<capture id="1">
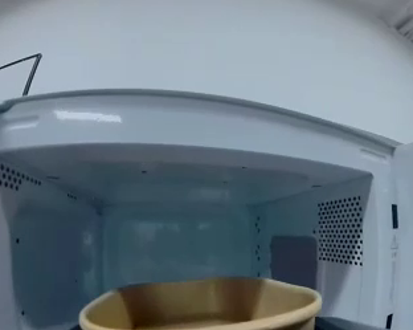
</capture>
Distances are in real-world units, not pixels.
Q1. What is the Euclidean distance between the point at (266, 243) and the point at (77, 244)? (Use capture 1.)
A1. It comes to 12.3 inches.

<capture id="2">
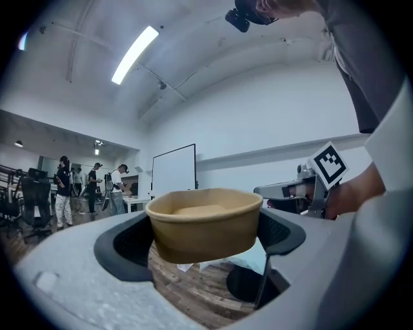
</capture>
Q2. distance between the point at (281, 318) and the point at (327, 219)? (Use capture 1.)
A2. About 7.4 inches.

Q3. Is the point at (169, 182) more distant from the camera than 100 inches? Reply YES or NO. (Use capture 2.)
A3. NO

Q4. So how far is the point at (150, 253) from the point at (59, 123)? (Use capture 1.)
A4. My estimate is 11.9 inches.

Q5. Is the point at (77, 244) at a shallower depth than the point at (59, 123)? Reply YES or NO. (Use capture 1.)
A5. NO

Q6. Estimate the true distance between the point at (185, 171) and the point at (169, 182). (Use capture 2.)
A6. Somewhere around 17.3 inches.

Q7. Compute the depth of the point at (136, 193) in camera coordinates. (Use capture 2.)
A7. Its depth is about 106.2 inches.

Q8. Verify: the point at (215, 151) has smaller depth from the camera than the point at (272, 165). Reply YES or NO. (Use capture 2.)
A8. NO

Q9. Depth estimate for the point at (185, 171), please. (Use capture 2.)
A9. It's roughly 59.9 inches from the lens.

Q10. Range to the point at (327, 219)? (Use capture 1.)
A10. 7.8 inches from the camera.

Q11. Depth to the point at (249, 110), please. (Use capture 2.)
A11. It's 51.8 inches away.

